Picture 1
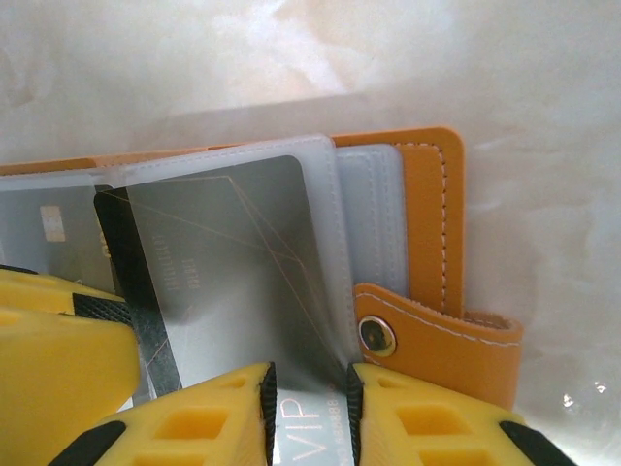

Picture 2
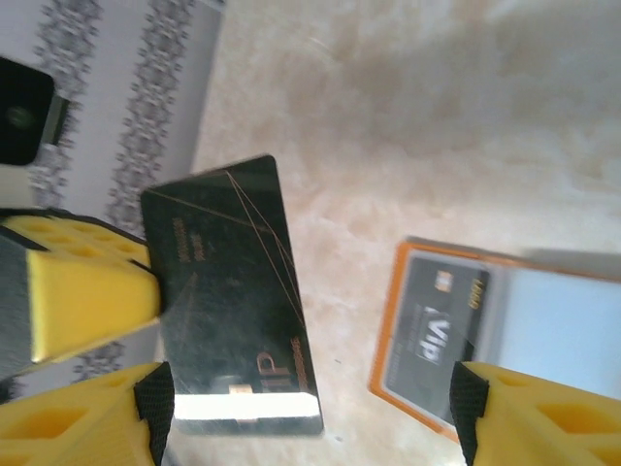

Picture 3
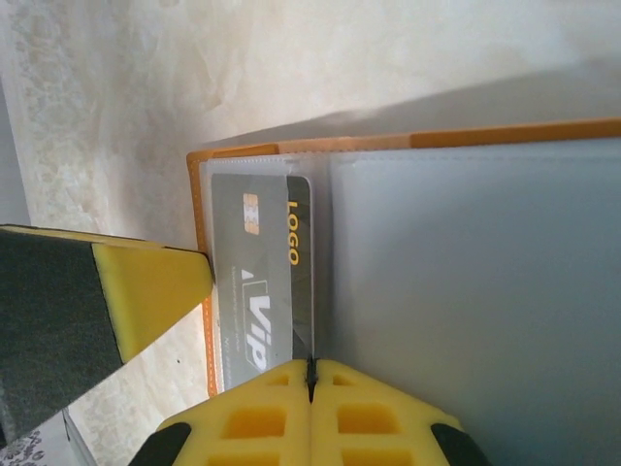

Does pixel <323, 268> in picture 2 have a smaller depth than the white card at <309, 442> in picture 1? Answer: no
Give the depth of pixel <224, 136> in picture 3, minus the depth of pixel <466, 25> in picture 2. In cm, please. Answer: -12.1 cm
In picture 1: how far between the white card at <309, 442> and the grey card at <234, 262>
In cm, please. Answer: around 5.3 cm
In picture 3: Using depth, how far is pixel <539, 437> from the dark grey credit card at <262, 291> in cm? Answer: around 7.8 cm
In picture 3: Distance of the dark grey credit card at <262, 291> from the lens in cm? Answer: around 11.7 cm
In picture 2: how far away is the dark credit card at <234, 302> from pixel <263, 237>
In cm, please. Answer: around 2.3 cm
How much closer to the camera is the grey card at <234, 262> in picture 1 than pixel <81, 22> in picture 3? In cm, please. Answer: 12.1 cm
